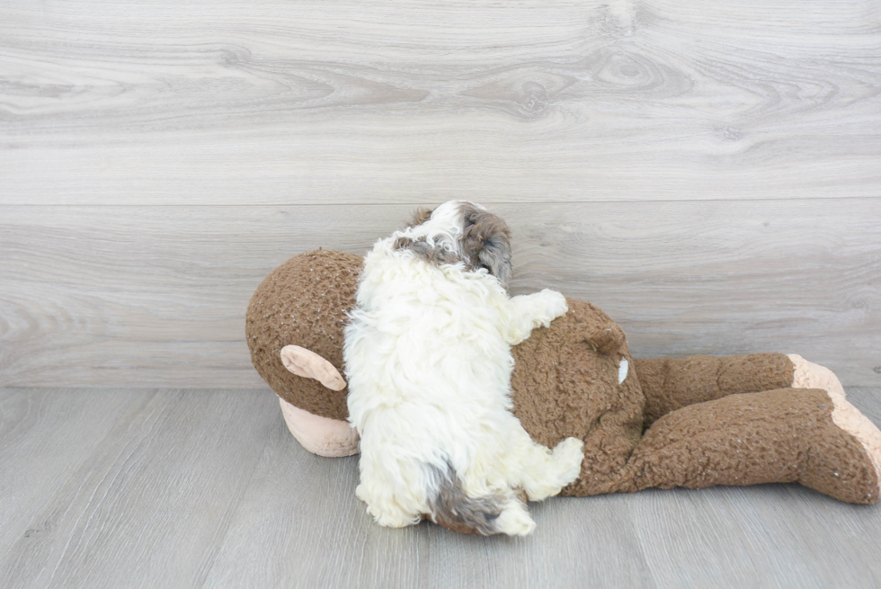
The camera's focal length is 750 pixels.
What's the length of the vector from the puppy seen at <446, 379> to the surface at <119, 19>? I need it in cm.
48.7
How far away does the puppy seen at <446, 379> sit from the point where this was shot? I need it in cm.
60.2
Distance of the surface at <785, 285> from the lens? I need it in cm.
78.0
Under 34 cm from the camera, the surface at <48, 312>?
no
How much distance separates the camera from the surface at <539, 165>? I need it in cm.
74.9
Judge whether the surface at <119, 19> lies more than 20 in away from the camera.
yes
